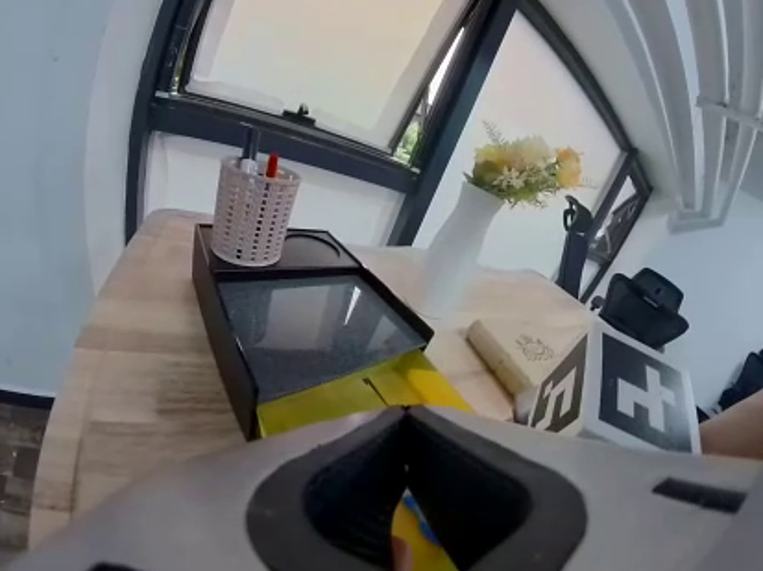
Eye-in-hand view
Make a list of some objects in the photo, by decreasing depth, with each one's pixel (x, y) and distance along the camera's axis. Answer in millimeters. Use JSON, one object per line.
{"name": "black office chair", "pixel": [645, 305], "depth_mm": 1303}
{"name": "black office chair", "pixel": [577, 218], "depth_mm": 1223}
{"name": "white vase", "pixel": [451, 257], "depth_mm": 457}
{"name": "beige box", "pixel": [521, 353], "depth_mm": 414}
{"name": "yellow flower bouquet", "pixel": [527, 170], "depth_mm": 340}
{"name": "black tray", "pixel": [314, 316], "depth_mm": 279}
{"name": "white pen holder", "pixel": [252, 211], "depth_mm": 251}
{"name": "white cube with markings", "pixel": [610, 385], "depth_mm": 95}

